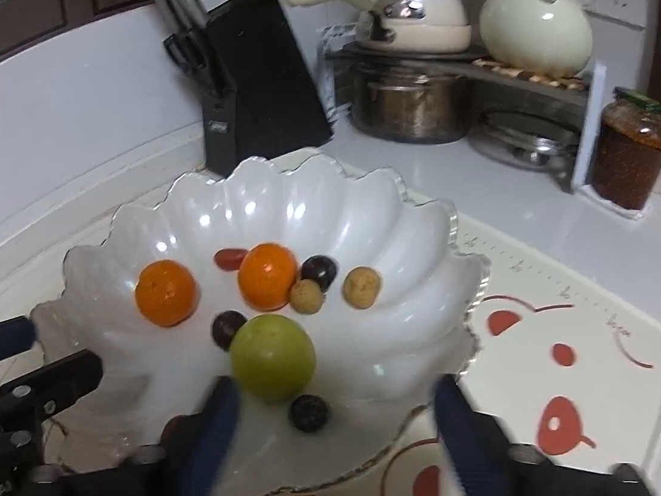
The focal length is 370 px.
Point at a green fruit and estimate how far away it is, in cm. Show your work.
Pixel: (271, 353)
Edges: (232, 339), (312, 375)
Size in the image = sqrt((312 - 232)^2 + (375 - 339)^2) = 88 px
Physical size: about 4.7 cm
Depth = focal length * physical size / size in the image = 370 * 4.7 / 88 = 19.8 cm
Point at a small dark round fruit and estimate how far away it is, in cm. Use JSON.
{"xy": [307, 410], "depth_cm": 18.8}
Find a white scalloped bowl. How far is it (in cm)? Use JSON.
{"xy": [381, 356], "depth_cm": 22.4}
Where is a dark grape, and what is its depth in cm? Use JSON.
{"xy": [321, 269], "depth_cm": 26.2}
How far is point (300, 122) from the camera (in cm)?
45.4
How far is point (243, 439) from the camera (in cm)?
19.1
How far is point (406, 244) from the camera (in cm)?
26.2
